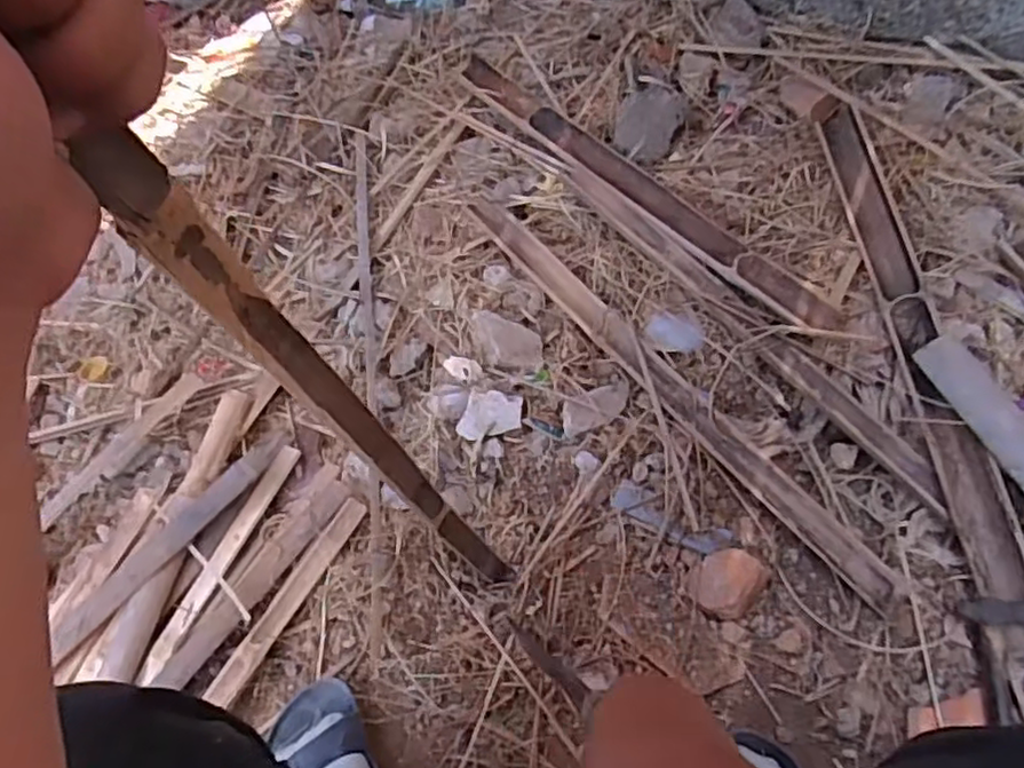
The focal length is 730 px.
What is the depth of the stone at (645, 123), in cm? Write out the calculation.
Edge pixels: (667, 86), (630, 159)
Actual span: about 12.1 cm
Span in the image = sqrt((667 - 630)^2 + (159 - 86)^2) = 82 px
Distance from the camera = focal length * actual span / span in the image = 730 * 12.1 / 82 = 107.7 cm
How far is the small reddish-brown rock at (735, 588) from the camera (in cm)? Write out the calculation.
Edge pixels: (751, 554), (703, 611)
Actual span: about 7.7 cm
Span in the image = sqrt((751 - 703)^2 + (611 - 554)^2) = 75 px
Distance from the camera = focal length * actual span / span in the image = 730 * 7.7 / 75 = 74.9 cm
